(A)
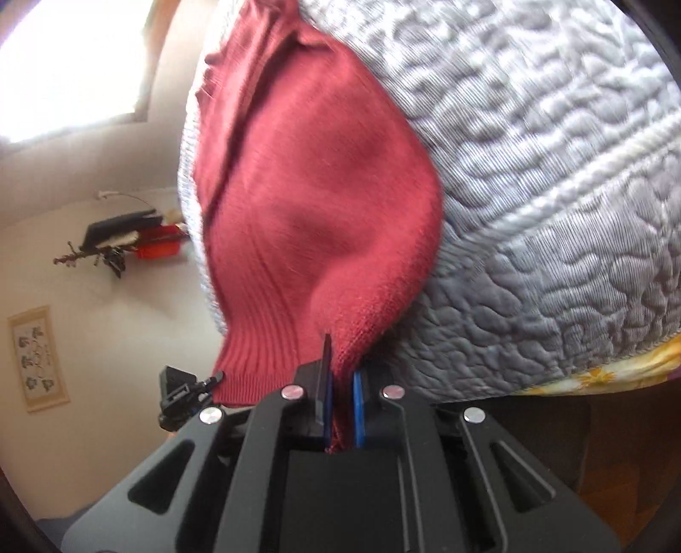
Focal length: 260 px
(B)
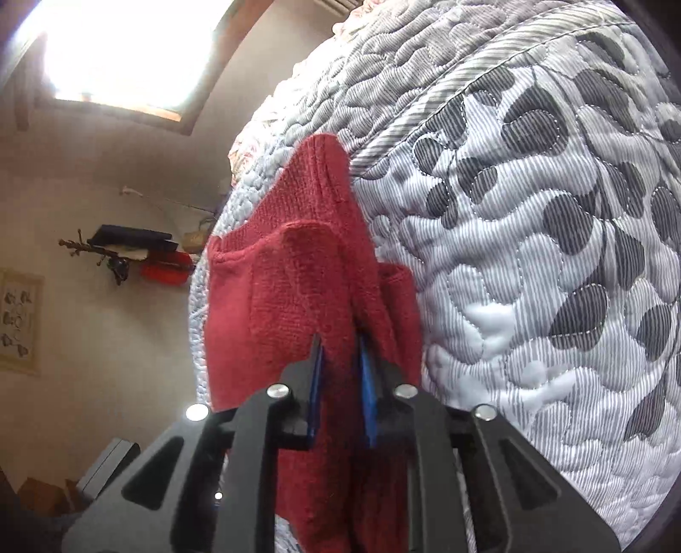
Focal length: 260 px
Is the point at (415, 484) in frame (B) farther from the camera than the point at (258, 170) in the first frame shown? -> No.
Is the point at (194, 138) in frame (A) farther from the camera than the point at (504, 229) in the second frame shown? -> Yes.
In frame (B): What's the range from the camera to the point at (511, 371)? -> Approximately 8.4 centimeters.
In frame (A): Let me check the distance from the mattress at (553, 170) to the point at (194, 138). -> Approximately 65.8 centimeters.
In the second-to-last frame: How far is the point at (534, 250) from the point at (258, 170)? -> Approximately 24.5 centimeters.
